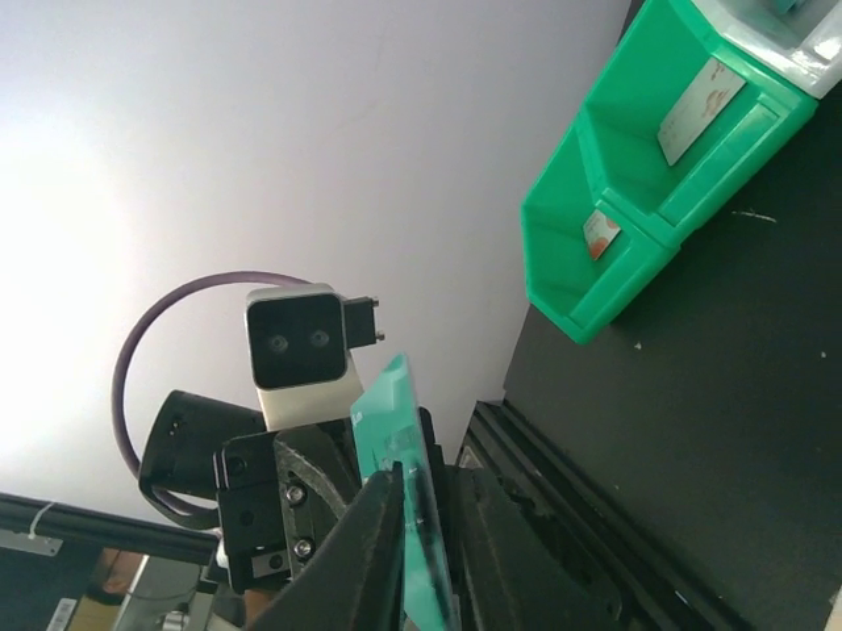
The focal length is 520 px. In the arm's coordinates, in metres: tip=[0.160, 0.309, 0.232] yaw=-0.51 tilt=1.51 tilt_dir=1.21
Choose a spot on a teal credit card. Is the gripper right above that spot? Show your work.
Teal credit card: pixel (428, 588)
Spot straight below the gripper: right of the picture
Offset right in the picture ≈ -0.018 m
Offset up in the picture ≈ -0.008 m
Picture right, in the arm's axes = (cos(yaw), sin(yaw)) = (cos(-0.51), sin(-0.51)) = (0.873, -0.488)
Picture up, in the arm's axes = (-sin(yaw), cos(yaw)) = (0.488, 0.873)
Move = offset right · picture right + offset up · picture up = -0.018 · (0.873, -0.488) + (-0.008) · (0.488, 0.873) = (-0.020, 0.002) m
New position = tip + move = (0.160, 0.309) + (-0.020, 0.002) = (0.140, 0.311) m
Distance to move = √((-0.020)² + 0.002²) = 0.02010 m
Lined up (within 0.02 m)? 0.02010 ≥ 0.02, so no
